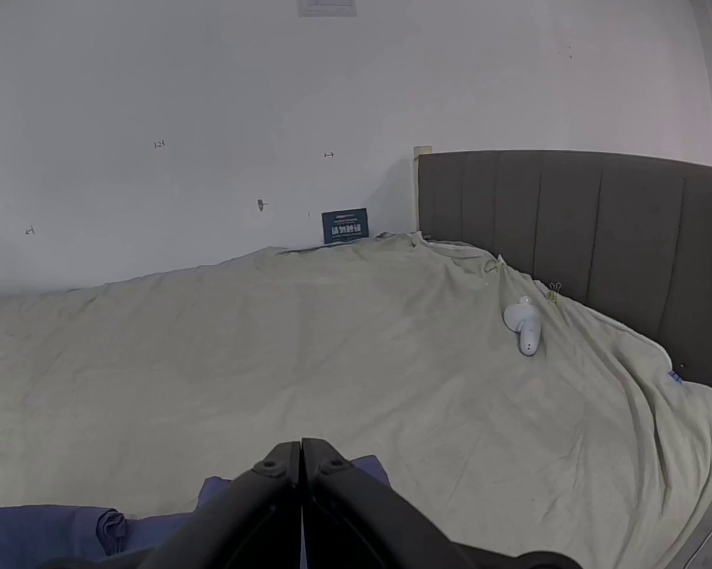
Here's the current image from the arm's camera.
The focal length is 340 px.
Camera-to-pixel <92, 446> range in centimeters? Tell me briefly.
It's 30.8cm away.
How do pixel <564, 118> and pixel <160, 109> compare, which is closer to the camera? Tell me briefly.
Looks like pixel <160, 109>.
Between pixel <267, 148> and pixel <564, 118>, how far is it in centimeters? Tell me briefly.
About 149.0cm, straight-line.
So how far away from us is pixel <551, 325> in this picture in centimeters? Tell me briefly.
52.1cm or so.
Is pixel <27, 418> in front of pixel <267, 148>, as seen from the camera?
yes
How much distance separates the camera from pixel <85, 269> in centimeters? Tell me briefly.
Close to 103.2cm.
